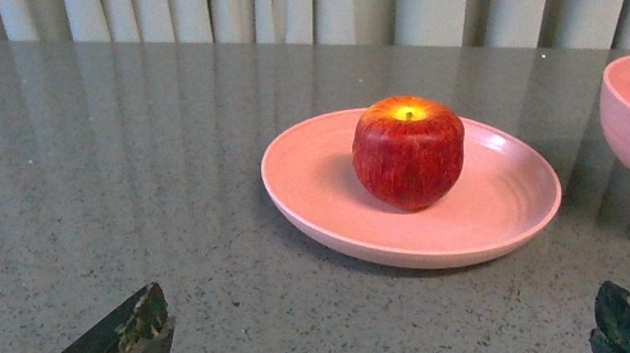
Find the true width of the apple. Answer in cm.
=> 6.9
At what distance from the camera does the plate appear? Answer in cm.
=> 34.0
Compute the depth of the apple in camera coordinates. Answer in cm.
=> 30.3
